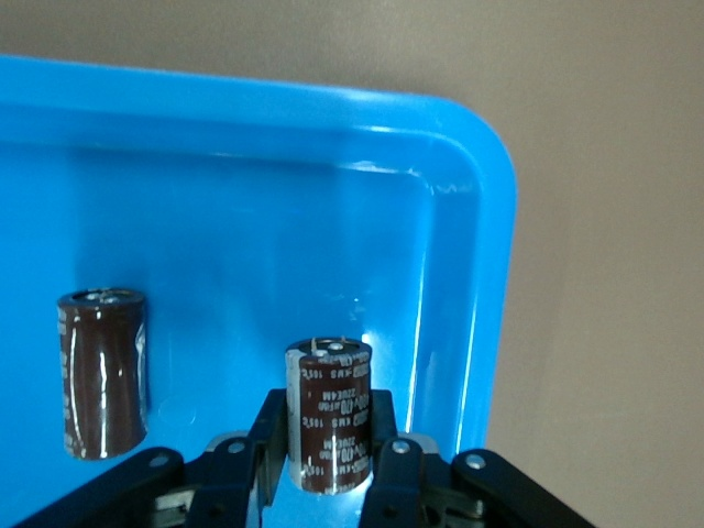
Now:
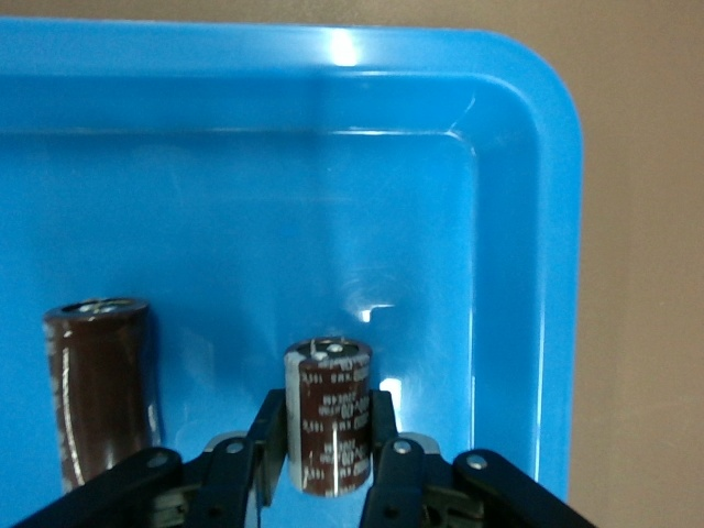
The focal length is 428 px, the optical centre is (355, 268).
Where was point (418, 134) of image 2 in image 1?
[388, 172]
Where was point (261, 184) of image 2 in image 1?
[250, 202]
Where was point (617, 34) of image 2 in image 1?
[565, 102]
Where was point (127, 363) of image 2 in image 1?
[125, 345]
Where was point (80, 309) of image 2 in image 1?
[88, 297]
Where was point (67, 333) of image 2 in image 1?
[76, 318]
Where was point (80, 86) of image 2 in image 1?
[106, 116]
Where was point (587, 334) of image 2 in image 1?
[517, 351]
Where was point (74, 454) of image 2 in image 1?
[75, 415]
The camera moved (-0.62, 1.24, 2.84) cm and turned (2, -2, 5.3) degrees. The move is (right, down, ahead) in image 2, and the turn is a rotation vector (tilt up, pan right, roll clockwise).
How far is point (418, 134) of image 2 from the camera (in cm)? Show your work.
Same point in image 1: (388, 172)
Lens distortion: small
Without the rotation = (388, 172) rotated by (-2, 2, -5.3) degrees = (394, 184)
Shift in y = 184 - 134 = 50 px
Pixels from centre = 184 - 268 = -84 px
Depth = (focal length · move down - pixels from centre · move ahead) / shift = (428 · 1.24 - (-84) · 2.84) / 50 = (530.72 - (-238.56)) / 50 = 769.28 / 50 = 15.4 cm
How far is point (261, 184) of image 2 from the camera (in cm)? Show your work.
Same point in image 1: (250, 202)
Lens distortion: small
Without the rotation = (250, 202) rotated by (-2, 2, -5.3) degrees = (261, 227)
Shift in y = 227 - 184 = 43 px
Pixels from centre = 227 - 268 = -41 px
Depth = (focal length · move down - pixels from centre · move ahead) / shift = (428 · 1.24 - (-41) · 2.84) / 43 = (530.72 - (-116.44)) / 43 = 647.16 / 43 = 15.1 cm
